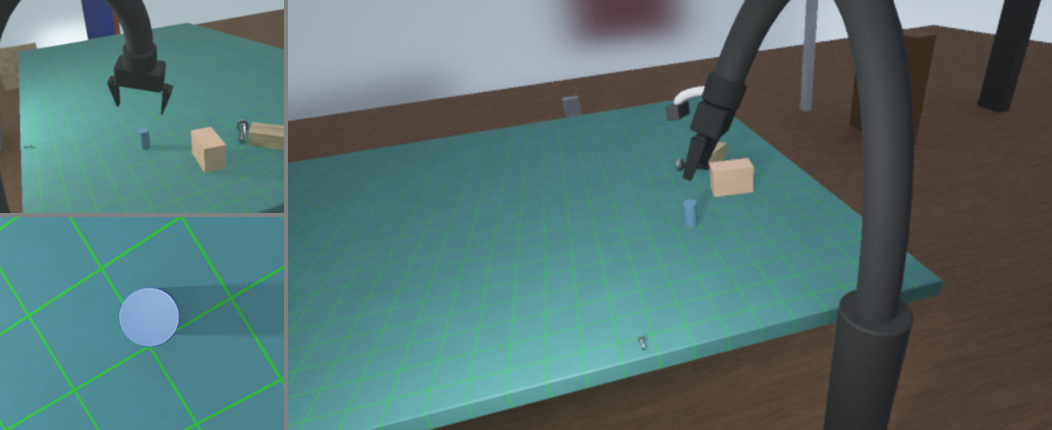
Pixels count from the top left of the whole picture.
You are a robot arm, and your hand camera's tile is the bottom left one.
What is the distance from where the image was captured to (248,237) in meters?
0.20

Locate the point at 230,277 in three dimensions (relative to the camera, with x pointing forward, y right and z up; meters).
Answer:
(0.200, 0.044, 0.023)

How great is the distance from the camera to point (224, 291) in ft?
0.66

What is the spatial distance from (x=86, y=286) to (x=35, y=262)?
0.101 feet

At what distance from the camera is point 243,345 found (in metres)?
0.20

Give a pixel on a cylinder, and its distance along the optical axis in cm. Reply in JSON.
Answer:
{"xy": [149, 316], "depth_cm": 15.7}

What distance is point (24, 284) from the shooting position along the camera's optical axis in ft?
0.68

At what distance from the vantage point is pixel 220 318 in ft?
0.66

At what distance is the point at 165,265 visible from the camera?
0.20 metres

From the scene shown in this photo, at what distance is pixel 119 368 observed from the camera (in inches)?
8.18

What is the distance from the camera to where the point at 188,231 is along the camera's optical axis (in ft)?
0.65

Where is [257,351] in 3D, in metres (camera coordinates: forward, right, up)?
(0.201, 0.058, -0.014)
